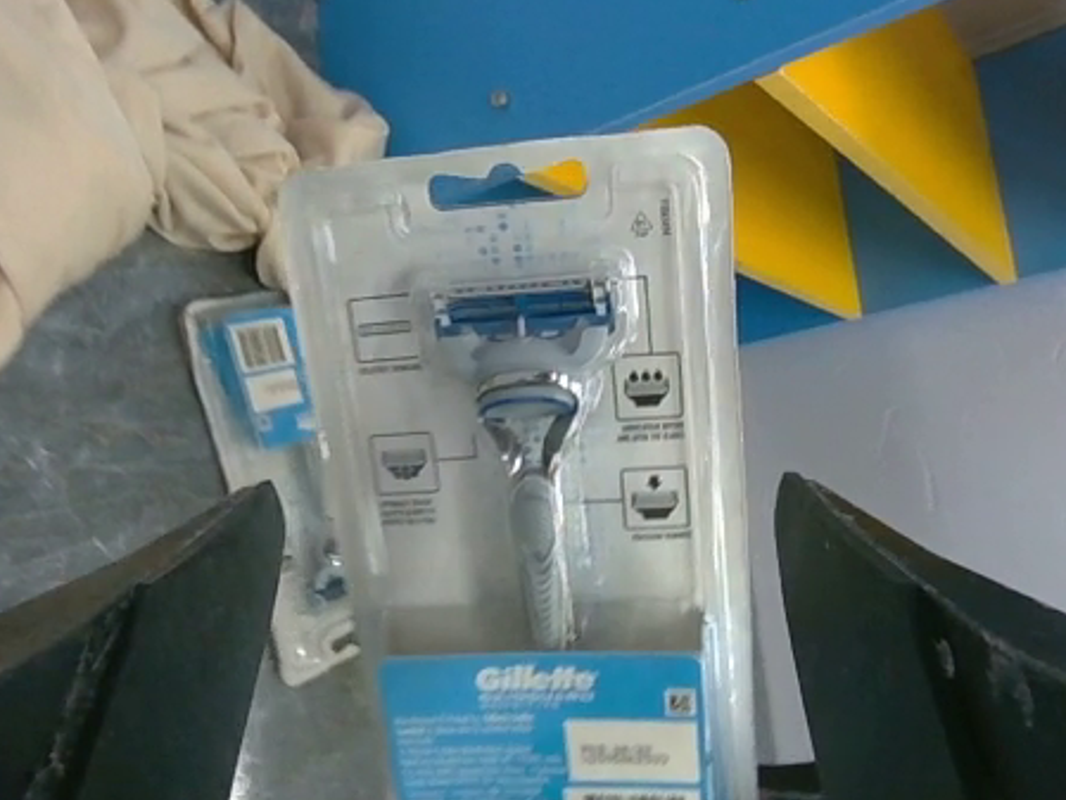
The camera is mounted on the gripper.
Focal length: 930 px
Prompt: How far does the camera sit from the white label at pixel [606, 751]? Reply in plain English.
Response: 22.6 centimeters from the camera.

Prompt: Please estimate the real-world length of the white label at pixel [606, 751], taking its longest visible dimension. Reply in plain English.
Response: About 3.2 centimeters, I think.

